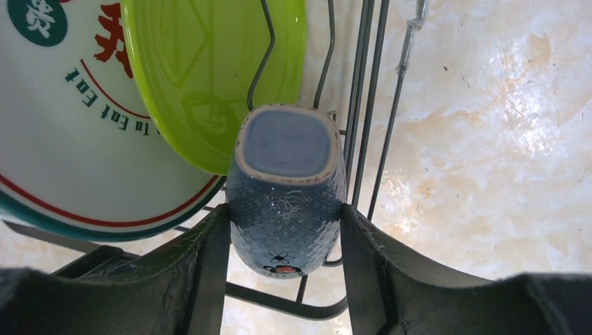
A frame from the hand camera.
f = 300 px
[request] Please provide the camera-relative position of the blue-grey patterned cup as an (x, y, z) triple in m, using the convention x right, y down, z forward.
[reply] (-0.004, 0.010, 0.120)
